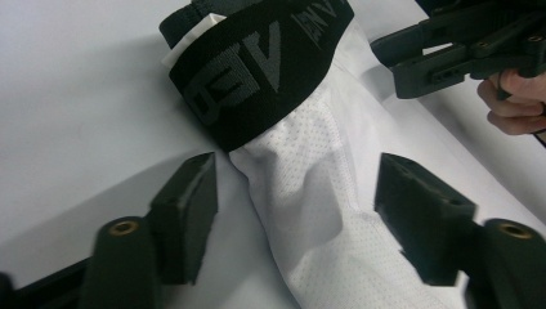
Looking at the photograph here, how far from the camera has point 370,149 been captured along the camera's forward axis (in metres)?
0.163

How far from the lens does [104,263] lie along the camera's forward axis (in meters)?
0.049

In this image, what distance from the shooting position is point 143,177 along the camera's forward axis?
0.318ft

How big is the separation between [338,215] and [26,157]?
11.1 cm

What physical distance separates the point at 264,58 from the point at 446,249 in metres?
0.074

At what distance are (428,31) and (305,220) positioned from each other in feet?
0.646

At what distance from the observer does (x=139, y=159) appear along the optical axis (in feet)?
0.326

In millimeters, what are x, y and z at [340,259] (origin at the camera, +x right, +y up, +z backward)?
(28, -43, -114)

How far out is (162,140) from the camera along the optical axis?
0.352 feet

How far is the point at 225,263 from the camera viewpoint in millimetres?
97

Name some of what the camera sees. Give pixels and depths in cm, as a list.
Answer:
- black waistband (258, 71): 9.0 cm

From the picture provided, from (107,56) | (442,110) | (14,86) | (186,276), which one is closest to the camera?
(186,276)

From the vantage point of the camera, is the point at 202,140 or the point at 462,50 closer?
the point at 202,140

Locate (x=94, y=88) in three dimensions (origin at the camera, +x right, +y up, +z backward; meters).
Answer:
(-0.067, 0.025, -0.104)

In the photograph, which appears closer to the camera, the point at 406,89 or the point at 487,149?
the point at 406,89

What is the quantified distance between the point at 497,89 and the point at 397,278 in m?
0.180

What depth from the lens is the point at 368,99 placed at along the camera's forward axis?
183 millimetres

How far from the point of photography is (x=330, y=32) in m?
0.168
